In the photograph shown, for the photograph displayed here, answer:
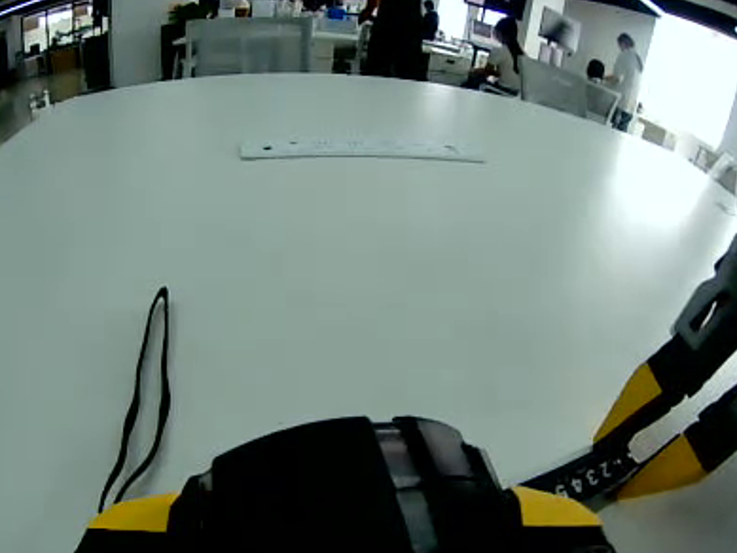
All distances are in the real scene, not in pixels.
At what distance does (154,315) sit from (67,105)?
82.8 cm

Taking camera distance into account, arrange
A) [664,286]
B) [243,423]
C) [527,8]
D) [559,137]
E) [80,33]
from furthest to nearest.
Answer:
[80,33], [527,8], [559,137], [664,286], [243,423]

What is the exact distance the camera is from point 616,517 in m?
0.14

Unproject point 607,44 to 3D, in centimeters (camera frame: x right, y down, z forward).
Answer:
(352.8, -357.1, 445.7)

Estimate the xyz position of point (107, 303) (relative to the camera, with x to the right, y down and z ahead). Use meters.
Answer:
(-0.157, 0.013, 0.204)

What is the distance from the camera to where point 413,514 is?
0.06 metres

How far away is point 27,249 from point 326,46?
3.03 meters

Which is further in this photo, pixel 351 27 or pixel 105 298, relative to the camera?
pixel 351 27

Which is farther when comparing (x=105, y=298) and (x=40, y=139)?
(x=40, y=139)

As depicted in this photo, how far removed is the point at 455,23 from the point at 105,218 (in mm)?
5139

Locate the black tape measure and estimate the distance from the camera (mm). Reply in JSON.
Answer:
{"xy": [341, 538], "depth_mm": 58}

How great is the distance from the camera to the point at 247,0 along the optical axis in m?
4.51

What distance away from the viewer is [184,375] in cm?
17.5

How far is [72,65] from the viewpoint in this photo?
3830 millimetres

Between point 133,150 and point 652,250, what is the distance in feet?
2.04

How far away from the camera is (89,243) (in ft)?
0.82

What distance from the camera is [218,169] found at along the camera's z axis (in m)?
0.37

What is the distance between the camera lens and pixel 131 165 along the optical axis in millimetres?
368
